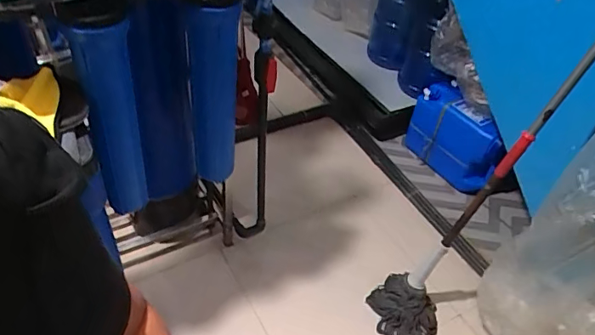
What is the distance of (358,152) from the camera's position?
2127 millimetres

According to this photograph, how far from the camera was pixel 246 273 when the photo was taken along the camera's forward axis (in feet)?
5.414

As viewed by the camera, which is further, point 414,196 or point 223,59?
point 414,196

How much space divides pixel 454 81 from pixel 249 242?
101.4 cm

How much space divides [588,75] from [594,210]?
318 millimetres

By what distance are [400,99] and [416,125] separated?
0.465ft

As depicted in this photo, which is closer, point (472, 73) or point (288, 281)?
point (288, 281)

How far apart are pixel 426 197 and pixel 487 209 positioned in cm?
24.1

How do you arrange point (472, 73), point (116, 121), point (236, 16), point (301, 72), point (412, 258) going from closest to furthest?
1. point (116, 121)
2. point (236, 16)
3. point (412, 258)
4. point (472, 73)
5. point (301, 72)

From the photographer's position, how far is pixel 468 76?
180.4 cm

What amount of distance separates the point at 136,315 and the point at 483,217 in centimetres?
180.6

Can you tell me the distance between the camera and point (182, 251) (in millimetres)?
1694

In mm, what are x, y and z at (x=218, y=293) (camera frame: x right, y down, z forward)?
(-273, 432, 1626)

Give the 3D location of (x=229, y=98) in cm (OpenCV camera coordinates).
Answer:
(-17.4, -17.6, 120.4)

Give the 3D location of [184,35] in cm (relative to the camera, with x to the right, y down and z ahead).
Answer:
(-26.3, -30.8, 110.1)

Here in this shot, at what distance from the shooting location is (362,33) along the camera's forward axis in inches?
94.99

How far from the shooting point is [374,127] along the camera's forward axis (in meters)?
2.189

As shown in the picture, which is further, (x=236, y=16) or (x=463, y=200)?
(x=463, y=200)

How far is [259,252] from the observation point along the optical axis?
1.694 metres

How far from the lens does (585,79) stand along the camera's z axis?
3.758 feet

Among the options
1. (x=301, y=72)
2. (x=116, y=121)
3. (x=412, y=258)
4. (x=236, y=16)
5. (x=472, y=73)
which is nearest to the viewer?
(x=116, y=121)

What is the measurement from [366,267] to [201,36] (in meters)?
0.950

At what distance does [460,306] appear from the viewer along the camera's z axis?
1.626 m
